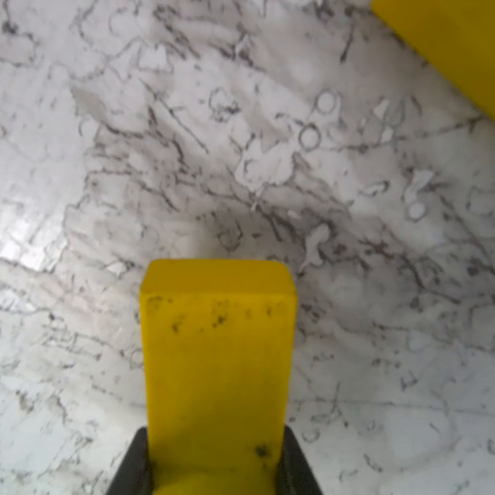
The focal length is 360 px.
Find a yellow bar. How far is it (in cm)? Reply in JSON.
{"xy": [217, 307], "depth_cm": 6.8}
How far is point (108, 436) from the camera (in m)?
0.109
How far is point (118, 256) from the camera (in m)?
0.094
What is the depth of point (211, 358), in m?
0.071
